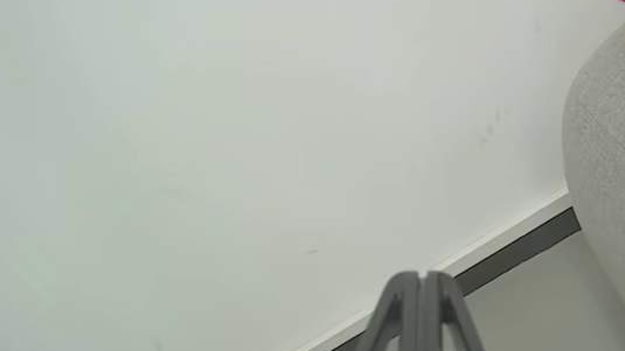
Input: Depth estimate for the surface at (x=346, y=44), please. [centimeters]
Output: 65.0 cm
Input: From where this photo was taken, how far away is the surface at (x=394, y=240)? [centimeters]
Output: 76.3 cm
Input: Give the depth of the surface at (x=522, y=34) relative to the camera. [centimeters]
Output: 63.2 cm
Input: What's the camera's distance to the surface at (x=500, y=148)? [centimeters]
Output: 69.5 cm
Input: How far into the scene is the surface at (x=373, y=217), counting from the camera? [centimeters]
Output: 74.7 cm
